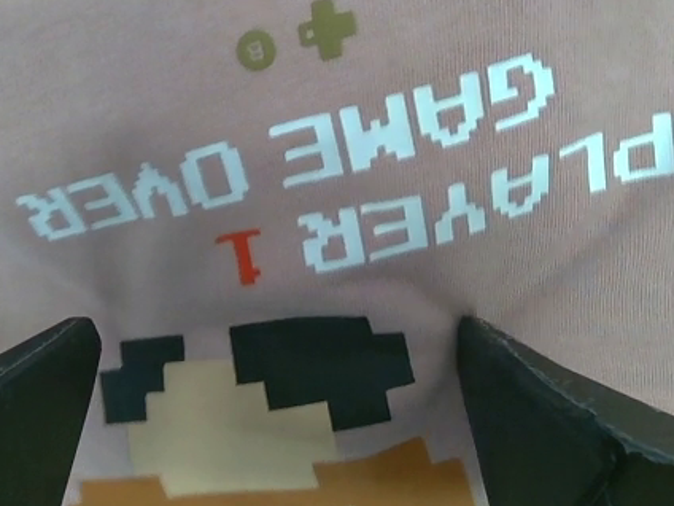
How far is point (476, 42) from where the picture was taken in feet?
0.405

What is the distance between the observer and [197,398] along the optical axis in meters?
0.156

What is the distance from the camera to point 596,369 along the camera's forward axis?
0.492 ft

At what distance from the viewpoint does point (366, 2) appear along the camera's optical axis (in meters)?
0.122

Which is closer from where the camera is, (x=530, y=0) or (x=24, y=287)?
(x=530, y=0)

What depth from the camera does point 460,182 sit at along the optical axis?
133 mm

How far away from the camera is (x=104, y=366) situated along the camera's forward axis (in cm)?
16.0

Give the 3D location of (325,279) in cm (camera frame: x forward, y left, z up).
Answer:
(14.4, 0.3, -0.6)

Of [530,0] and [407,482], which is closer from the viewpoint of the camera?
[530,0]

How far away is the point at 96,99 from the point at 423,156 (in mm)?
72

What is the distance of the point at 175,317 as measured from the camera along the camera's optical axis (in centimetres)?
15.3

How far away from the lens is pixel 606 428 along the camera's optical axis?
8.5 centimetres

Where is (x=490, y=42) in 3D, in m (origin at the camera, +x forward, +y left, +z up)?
(0.123, -0.031, 0.042)

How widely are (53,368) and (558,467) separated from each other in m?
0.092

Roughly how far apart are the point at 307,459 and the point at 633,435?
0.088 metres

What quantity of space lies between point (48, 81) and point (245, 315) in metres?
0.070

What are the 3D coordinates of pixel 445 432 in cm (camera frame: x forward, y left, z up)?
(14.9, -2.6, -4.2)

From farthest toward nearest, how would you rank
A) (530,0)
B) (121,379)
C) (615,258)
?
(121,379) > (615,258) > (530,0)

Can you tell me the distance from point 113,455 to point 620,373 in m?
0.130

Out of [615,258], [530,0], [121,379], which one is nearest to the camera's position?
[530,0]

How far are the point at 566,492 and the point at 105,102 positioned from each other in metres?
0.114

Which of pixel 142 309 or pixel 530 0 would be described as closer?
pixel 530 0

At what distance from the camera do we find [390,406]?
149mm
